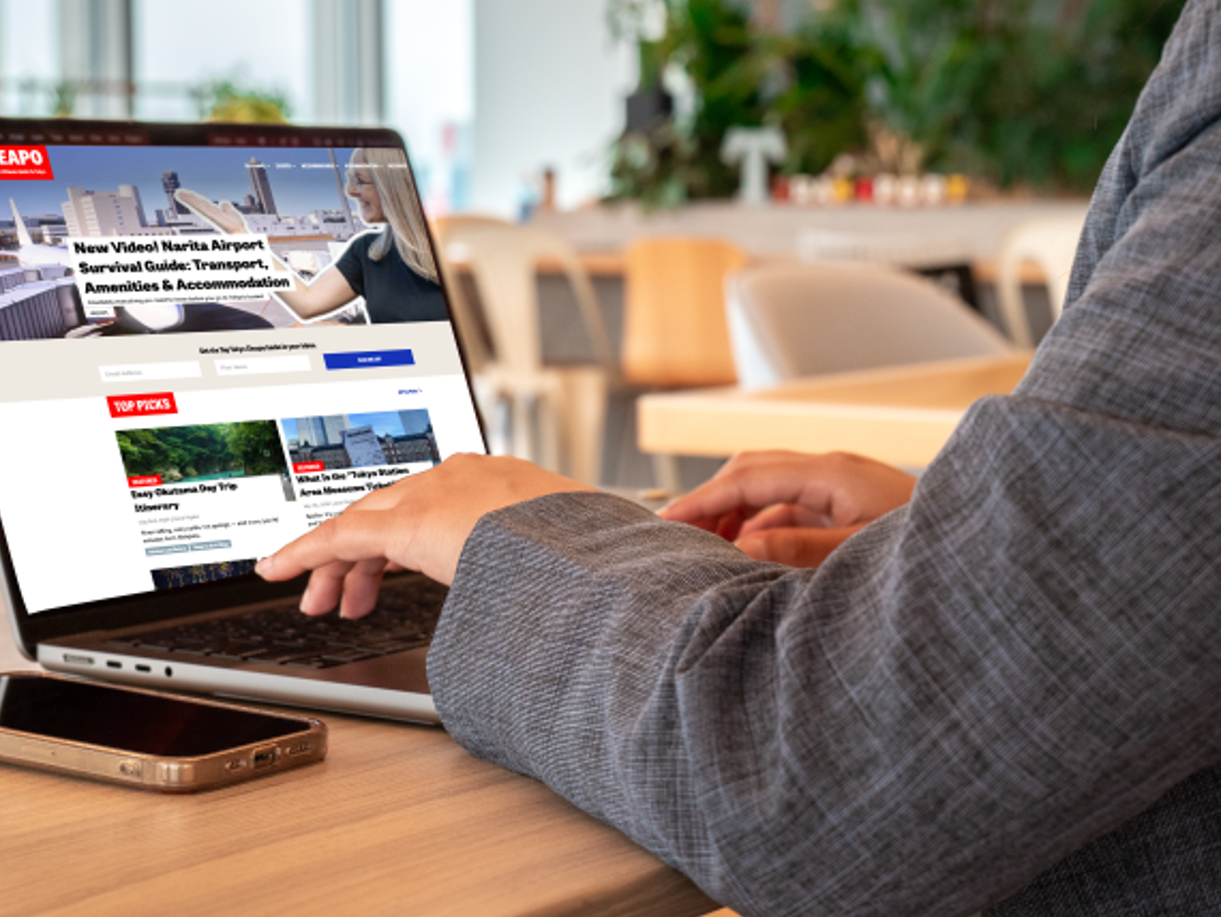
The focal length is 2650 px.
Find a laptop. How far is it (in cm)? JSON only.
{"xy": [191, 386], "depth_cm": 100.1}
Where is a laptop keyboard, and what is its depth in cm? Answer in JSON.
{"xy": [309, 635], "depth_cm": 97.9}
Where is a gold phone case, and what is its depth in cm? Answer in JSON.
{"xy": [101, 755], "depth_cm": 82.1}
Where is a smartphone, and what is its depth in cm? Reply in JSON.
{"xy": [101, 729], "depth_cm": 84.6}
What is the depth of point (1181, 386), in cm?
72.5
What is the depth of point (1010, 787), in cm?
72.6
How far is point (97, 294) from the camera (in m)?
0.995
